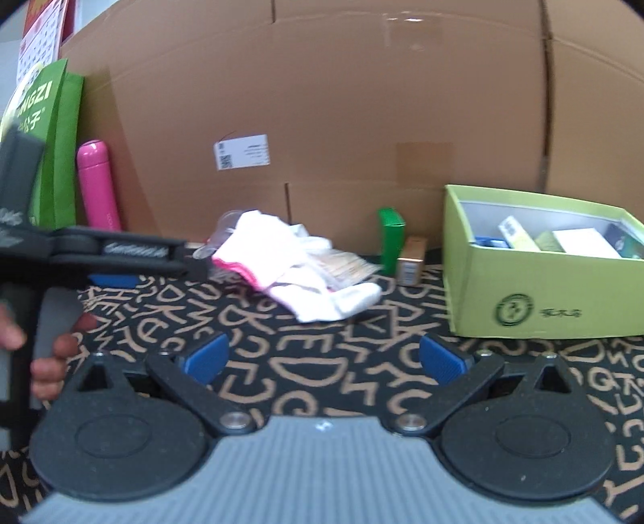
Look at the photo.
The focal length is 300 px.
Query: Identify whichever of the lime green box at column 564, row 298 and the small brown box at column 411, row 262 lies farther from the camera.
Result: The small brown box sits farther back.
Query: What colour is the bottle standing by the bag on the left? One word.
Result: Pink
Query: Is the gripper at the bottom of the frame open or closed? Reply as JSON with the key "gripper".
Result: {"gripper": "open"}
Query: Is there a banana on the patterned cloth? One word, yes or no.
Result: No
Query: Straight-line distance, the green carton at column 391, row 234 to the lime green box at column 564, row 298?
Result: That's roughly 19.7 cm.
